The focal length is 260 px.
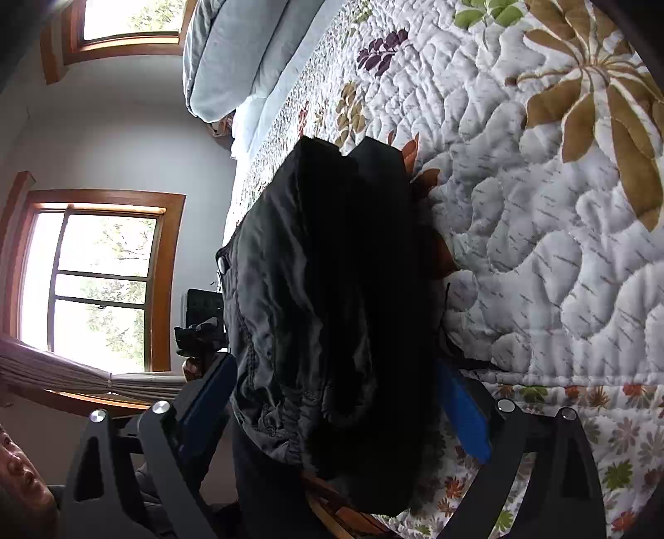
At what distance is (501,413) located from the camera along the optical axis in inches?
2.44

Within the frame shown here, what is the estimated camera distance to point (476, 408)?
7.0 cm

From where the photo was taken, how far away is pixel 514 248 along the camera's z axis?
8.5 cm

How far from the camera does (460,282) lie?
0.111m

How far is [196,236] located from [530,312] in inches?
77.89

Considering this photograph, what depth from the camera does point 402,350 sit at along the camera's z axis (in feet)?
0.363

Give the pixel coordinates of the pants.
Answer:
[327, 298]

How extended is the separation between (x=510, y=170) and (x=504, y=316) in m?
0.064

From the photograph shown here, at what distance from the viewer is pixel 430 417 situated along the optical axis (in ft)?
0.388

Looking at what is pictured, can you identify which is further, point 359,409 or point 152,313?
point 152,313

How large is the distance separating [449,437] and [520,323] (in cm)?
7.2

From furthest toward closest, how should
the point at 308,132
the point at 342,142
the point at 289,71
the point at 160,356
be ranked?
the point at 160,356
the point at 289,71
the point at 308,132
the point at 342,142

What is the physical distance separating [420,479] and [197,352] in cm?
40.4

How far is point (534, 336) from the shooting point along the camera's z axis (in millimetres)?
74

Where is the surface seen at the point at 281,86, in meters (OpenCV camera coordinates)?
(-0.173, -0.682, 0.681)

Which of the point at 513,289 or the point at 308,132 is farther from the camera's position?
the point at 308,132

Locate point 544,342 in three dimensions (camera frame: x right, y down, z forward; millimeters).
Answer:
(81, 23, 69)

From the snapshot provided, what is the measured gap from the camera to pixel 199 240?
1.700 m
